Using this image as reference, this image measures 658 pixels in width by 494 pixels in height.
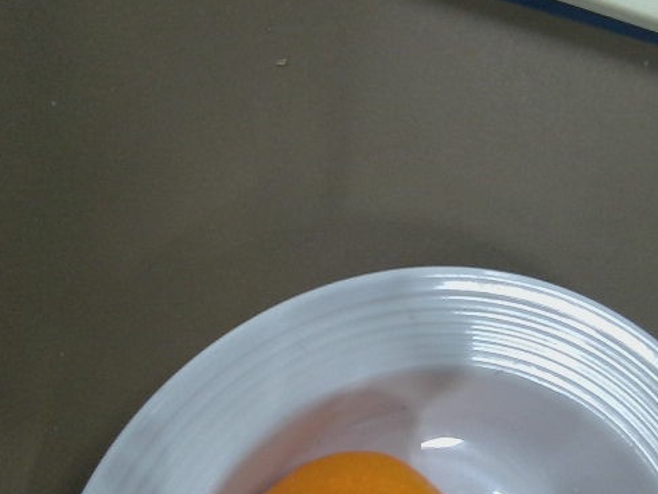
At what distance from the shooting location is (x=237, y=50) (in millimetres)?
211

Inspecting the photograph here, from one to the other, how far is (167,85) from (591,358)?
15.9cm

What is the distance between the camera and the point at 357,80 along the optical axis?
8.48 inches

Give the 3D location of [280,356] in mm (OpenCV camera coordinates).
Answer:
(-13, 30, 173)

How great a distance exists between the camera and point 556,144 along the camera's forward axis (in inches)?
8.77

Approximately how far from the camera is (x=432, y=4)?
220 millimetres

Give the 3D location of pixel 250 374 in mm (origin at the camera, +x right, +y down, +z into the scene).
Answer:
(-21, 35, 171)

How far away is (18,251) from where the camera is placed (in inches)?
7.82

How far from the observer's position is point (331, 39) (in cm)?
21.5

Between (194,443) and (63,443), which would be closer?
(194,443)

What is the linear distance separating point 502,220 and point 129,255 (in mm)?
127

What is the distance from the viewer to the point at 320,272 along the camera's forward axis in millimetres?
209

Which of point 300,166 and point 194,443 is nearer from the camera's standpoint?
point 194,443

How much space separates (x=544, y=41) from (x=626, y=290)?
94mm

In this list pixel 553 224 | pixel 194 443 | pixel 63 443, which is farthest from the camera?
pixel 553 224

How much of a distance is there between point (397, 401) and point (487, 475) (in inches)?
1.70

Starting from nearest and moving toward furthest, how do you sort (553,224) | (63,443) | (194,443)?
(194,443) → (63,443) → (553,224)

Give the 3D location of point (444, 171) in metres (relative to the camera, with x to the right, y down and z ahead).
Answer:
(0.040, -0.026, 0.217)

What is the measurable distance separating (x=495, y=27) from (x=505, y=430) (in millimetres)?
138

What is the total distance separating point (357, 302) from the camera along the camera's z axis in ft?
0.574

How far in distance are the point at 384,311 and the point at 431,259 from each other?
0.045m

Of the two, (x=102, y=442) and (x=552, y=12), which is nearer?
(x=102, y=442)

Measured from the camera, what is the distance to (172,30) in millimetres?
209
